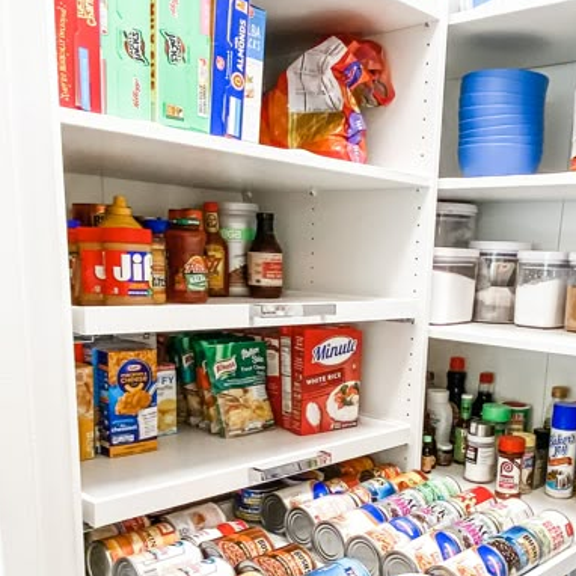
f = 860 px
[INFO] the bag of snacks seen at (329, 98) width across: 0.21 m
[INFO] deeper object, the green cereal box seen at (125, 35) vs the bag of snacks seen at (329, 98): the bag of snacks
